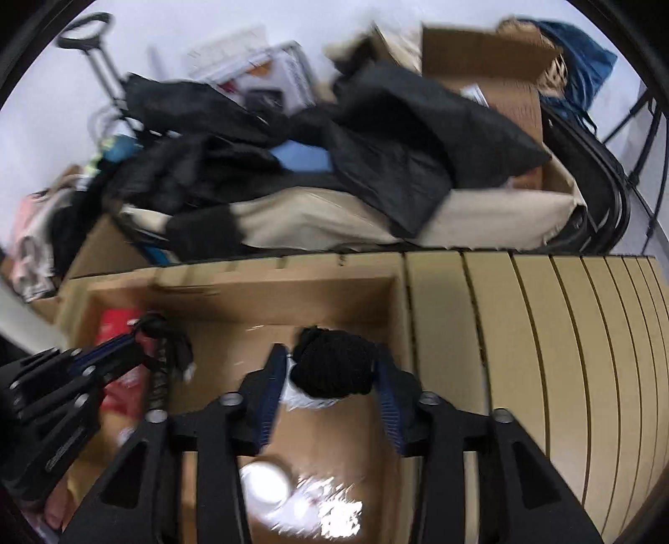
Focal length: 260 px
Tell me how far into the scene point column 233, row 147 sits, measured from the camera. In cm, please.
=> Around 32.3 cm.
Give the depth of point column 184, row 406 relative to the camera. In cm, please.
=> Around 18.3 cm.
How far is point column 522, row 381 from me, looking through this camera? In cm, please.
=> Around 15.4 cm.
